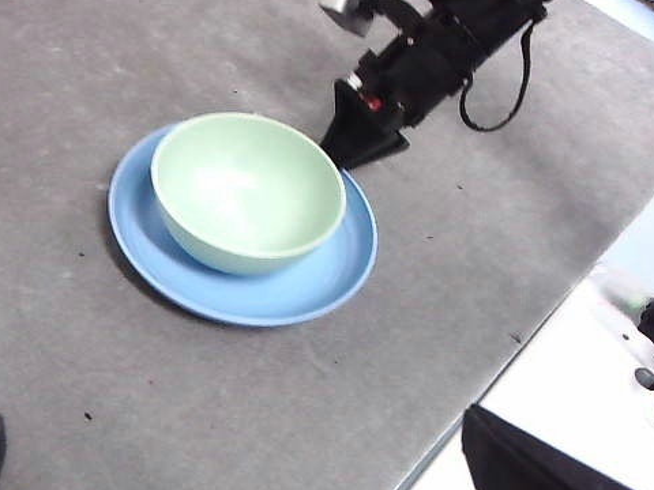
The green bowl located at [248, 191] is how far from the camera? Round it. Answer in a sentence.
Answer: The distance between the lens and the green bowl located at [248, 191] is 48 centimeters.
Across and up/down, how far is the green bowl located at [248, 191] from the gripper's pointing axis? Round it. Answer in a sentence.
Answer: The alignment correction needed for the green bowl located at [248, 191] in the end effector's frame is 1 centimeter to the right and 4 centimeters down.
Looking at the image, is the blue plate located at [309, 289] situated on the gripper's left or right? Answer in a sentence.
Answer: The blue plate located at [309, 289] lies to the gripper's right.
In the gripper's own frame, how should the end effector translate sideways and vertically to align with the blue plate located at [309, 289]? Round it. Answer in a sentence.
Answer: In the gripper's own frame, pointing the fingers straight at the blue plate located at [309, 289] calls for a shift of 5 centimeters to the right and 9 centimeters down.
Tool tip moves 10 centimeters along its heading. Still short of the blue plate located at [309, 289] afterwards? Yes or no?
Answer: Yes
